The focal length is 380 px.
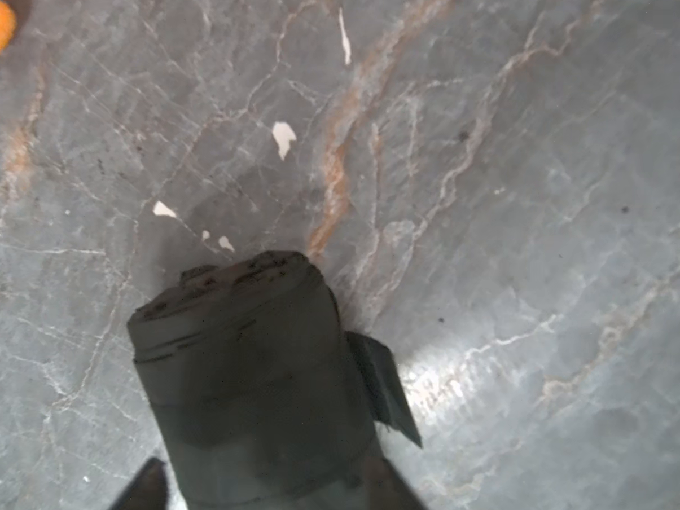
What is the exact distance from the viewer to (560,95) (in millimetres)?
129

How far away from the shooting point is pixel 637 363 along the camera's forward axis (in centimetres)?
14.2

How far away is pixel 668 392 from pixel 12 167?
235mm

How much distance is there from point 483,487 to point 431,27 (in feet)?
0.48

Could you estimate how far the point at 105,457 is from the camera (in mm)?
135

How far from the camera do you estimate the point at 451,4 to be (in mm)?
123

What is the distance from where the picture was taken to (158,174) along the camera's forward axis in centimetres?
12.3

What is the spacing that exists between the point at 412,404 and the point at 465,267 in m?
0.05

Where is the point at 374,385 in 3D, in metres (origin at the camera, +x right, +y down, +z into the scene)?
(0.011, 0.042, 0.135)

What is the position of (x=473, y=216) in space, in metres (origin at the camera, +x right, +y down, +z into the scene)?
(0.041, -0.011, 0.132)

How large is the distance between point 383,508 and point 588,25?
137 millimetres

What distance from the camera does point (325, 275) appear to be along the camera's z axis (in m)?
0.13

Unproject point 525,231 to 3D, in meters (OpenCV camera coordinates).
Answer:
(0.057, -0.007, 0.134)

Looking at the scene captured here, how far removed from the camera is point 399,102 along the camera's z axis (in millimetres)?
126

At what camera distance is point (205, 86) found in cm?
12.0

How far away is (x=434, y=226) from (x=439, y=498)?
9.2 centimetres

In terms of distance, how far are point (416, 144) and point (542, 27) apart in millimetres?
46

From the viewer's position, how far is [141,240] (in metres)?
0.12
